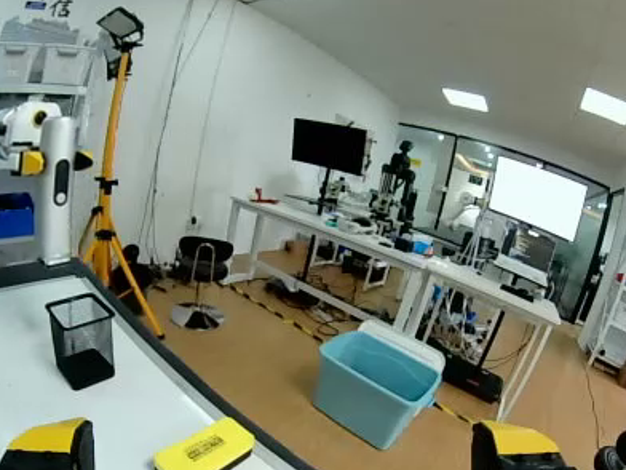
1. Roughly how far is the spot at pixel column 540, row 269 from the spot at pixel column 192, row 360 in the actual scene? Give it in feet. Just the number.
7
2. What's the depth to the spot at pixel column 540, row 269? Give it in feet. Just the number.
6
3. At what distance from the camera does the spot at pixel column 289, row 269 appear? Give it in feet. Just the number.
11
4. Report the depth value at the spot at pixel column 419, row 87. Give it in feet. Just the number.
14
